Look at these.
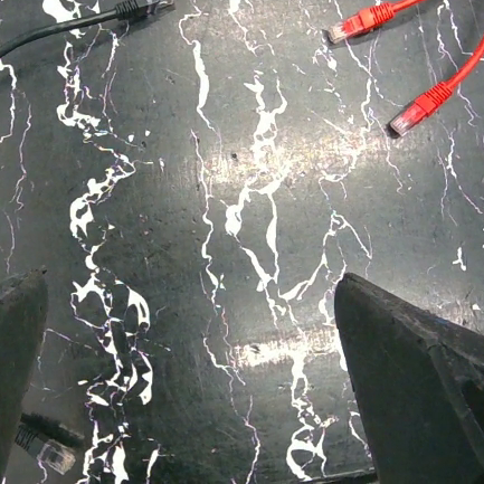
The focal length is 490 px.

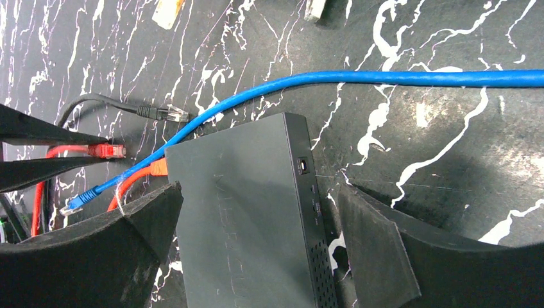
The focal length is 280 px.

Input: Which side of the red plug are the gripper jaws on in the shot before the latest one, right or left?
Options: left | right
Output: left
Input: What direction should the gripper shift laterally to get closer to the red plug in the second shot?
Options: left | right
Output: left
